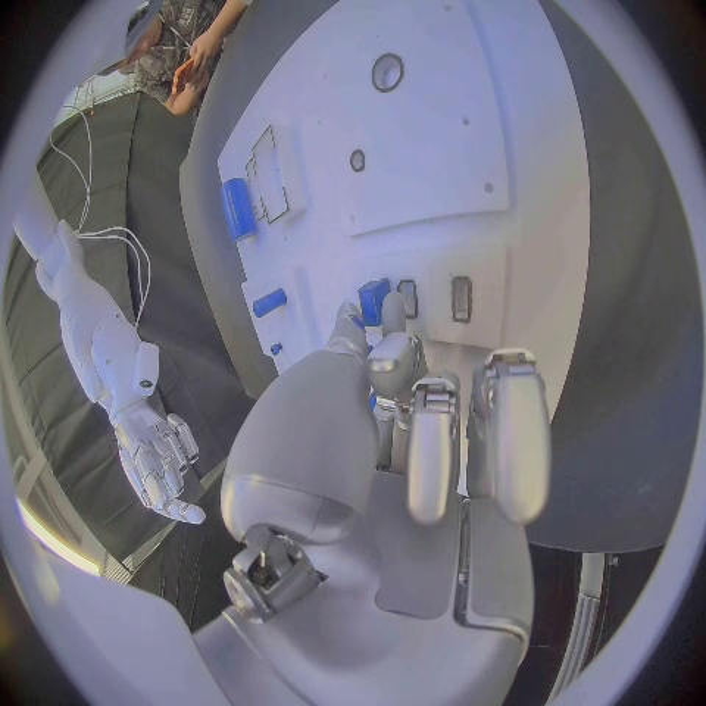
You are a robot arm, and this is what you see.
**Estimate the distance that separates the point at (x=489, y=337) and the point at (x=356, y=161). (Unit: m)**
0.13

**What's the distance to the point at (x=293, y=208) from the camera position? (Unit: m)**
0.15

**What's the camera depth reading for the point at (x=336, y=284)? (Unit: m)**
0.18

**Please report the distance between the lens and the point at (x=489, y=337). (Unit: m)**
0.11

